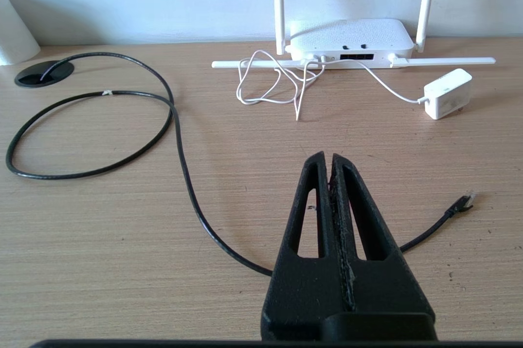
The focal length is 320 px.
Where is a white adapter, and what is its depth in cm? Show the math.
Location: (448, 93)
Edges: (439, 77), (457, 110)
Span in the image = √((457 - 439)² + (110 - 77)²) = 38 px
Actual span ≈ 5.3 cm
Depth = focal length × actual span / span in the image = 320 × 5.3 / 38 = 44.6 cm
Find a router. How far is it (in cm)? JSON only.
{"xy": [351, 39], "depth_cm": 50.9}
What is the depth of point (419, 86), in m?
0.478
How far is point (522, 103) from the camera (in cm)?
45.3
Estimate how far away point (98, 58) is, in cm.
56.0
